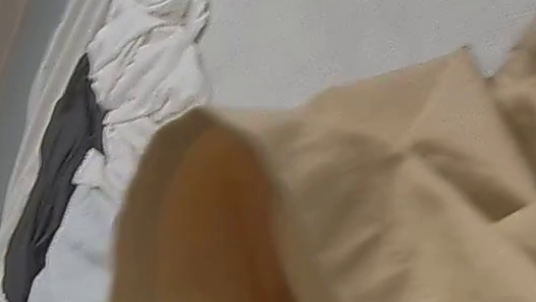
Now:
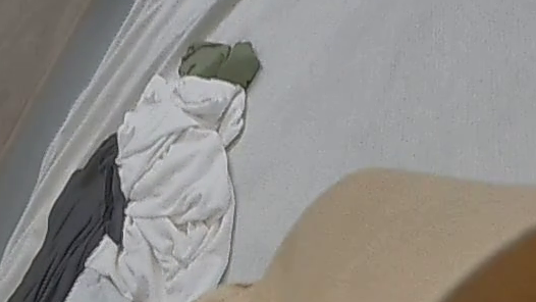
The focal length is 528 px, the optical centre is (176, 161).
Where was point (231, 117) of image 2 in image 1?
[195, 11]
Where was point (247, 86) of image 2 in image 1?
out of view
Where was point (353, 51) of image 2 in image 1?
out of view
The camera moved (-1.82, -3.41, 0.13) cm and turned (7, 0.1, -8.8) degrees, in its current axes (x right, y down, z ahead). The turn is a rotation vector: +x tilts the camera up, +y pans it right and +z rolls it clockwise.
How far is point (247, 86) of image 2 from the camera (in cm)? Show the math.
Match in image 1: out of view, so can't triangulate
Depth ≈ 51.1 cm
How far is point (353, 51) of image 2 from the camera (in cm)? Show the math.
Match in image 1: out of view, so can't triangulate
Depth ≈ 38.3 cm
